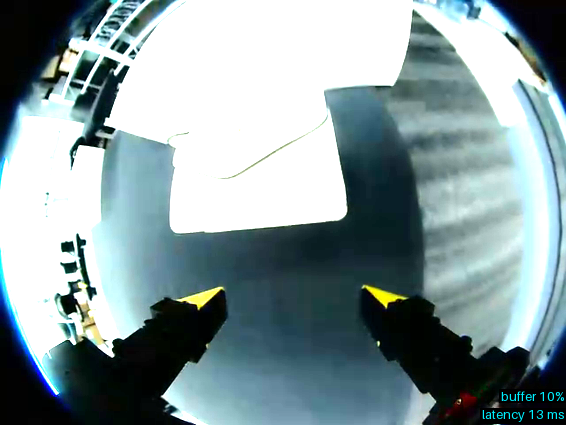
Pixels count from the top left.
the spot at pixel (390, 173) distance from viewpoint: 18 cm
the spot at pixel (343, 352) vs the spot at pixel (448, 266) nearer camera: The spot at pixel (448, 266)
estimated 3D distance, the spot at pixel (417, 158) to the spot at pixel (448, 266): 14 cm
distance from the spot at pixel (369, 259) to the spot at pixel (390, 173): 10 cm
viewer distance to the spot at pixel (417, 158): 17 cm
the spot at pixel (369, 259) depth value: 19 cm
